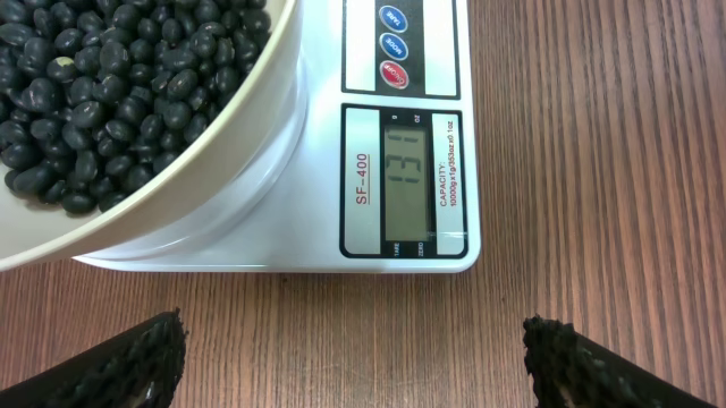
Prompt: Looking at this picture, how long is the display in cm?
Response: 5.1

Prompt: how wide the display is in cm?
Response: 1.9

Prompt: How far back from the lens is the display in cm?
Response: 16.4

